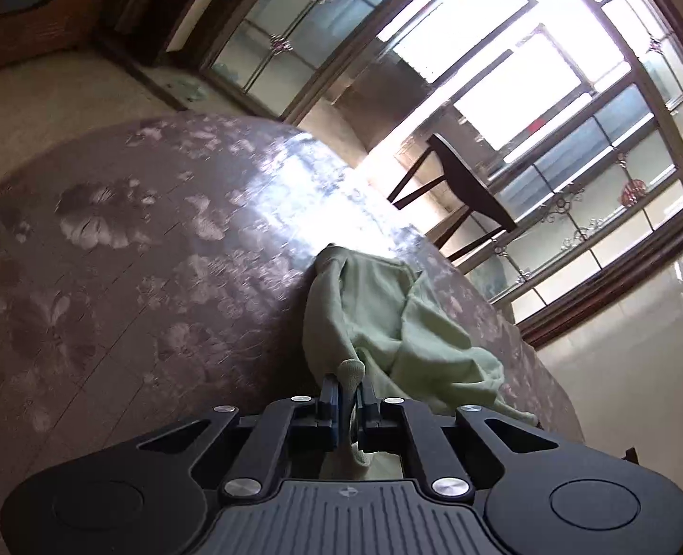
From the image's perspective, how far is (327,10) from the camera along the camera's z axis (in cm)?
185.3

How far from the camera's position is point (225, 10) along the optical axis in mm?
1830

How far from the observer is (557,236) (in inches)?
90.79

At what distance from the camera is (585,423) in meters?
1.826

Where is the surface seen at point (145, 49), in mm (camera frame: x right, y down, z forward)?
(-1333, -1591, 1781)

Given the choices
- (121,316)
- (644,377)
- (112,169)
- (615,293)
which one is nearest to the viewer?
(121,316)

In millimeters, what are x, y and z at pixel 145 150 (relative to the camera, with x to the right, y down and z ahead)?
(-222, -148, 344)

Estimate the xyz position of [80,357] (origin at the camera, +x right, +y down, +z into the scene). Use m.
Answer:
(-0.180, 0.051, 0.192)

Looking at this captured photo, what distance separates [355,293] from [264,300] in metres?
0.122

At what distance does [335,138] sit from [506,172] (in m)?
1.477

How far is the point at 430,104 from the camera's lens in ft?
10.001

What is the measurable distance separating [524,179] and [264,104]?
6.282ft

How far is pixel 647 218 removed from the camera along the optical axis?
1989 millimetres

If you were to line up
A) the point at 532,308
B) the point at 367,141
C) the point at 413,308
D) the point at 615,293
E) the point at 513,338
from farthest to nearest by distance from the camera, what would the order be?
the point at 367,141 > the point at 532,308 > the point at 615,293 > the point at 513,338 > the point at 413,308

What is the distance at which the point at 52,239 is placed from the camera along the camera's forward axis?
0.715 ft

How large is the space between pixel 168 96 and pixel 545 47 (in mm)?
3059

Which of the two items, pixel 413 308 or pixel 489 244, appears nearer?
pixel 413 308

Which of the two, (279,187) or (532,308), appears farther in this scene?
(532,308)

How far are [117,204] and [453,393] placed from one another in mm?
410

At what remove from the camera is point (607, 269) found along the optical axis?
226.4cm

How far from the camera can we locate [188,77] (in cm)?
204.4

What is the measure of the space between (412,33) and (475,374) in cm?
339.1

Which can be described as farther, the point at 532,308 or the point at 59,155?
the point at 532,308
